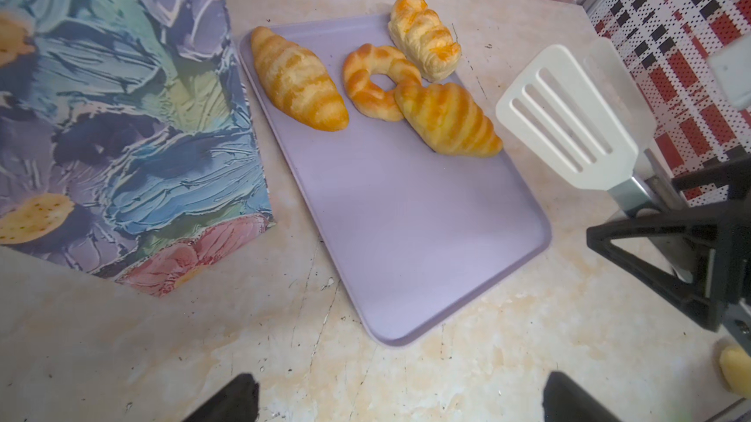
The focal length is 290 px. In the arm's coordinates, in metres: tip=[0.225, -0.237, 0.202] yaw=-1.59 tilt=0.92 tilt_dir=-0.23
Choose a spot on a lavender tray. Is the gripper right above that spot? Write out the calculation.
Lavender tray: at (430, 223)
Spot straight below the gripper: (337, 376)
Gap right in the image ≈ 0.092 m
Gap up in the image ≈ 0.148 m
Image right, in the arm's axes = (cos(yaw), sin(yaw)) = (cos(-1.59), sin(-1.59)) = (-0.019, -1.000)
Image up, in the arm's axes = (-sin(yaw), cos(yaw)) = (1.000, -0.019)
Move = gap right * image right + gap up * image up = 0.092 * (-0.019, -1.000) + 0.148 * (1.000, -0.019) = (0.146, -0.095) m
Target = tip + move = (0.225, -0.237) + (0.146, -0.095) = (0.371, -0.332) m
Length of the move = sqrt(0.146^2 + (-0.095)^2) = 0.174 m
Lined up (within 0.02 m)? 0.174 >= 0.02, so no
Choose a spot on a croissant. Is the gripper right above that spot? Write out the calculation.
Croissant: at (296, 81)
Spot straight below the gripper: (337, 376)
Gap right in the image ≈ -0.069 m
Gap up in the image ≈ 0.260 m
Image right, in the arm's axes = (cos(yaw), sin(yaw)) = (cos(-1.59), sin(-1.59)) = (-0.019, -1.000)
Image up, in the arm's axes = (-sin(yaw), cos(yaw)) = (1.000, -0.019)
Move = gap right * image right + gap up * image up = -0.069 * (-0.019, -1.000) + 0.260 * (1.000, -0.019) = (0.261, 0.064) m
Target = tip + move = (0.225, -0.237) + (0.261, 0.064) = (0.486, -0.173) m
Length of the move = sqrt(0.261^2 + 0.064^2) = 0.269 m
Lined up (within 0.02 m)? 0.269 >= 0.02, so no
